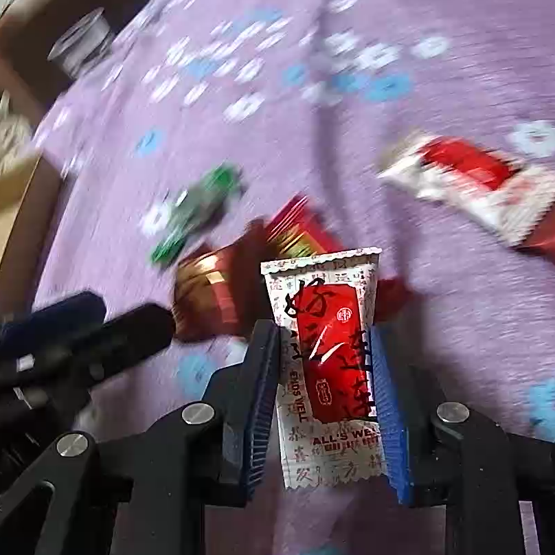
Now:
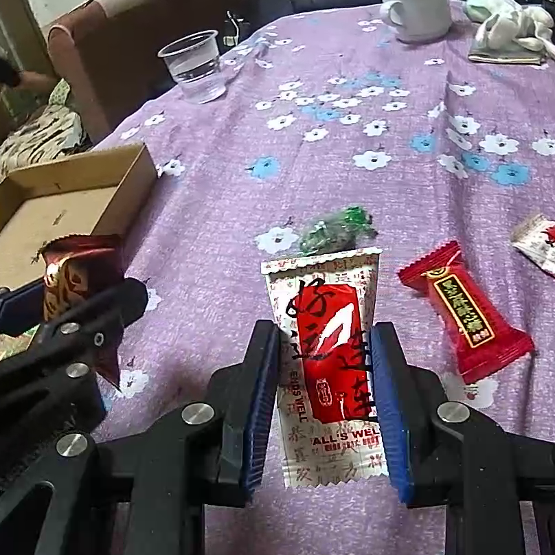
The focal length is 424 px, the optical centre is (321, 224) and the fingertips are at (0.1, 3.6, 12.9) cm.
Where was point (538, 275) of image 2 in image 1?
[415, 206]
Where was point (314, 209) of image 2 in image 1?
[189, 177]
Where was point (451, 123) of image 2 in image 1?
[323, 46]
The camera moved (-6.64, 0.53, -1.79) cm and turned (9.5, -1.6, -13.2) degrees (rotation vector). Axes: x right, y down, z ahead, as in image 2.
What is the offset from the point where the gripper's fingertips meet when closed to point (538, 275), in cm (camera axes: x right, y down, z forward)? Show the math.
In image 1: (415, 206)
Lens distortion: too large to triangulate
Depth: about 19.4 cm
Right of the camera: about 11.0 cm
Down from the camera: about 2.6 cm
From the fingertips = (right, down, depth) - fingertips = (11.0, 2.6, 19.4) - (0.1, 3.6, 12.9) = (10.9, -1.0, 6.5) cm
Between the fingers? no
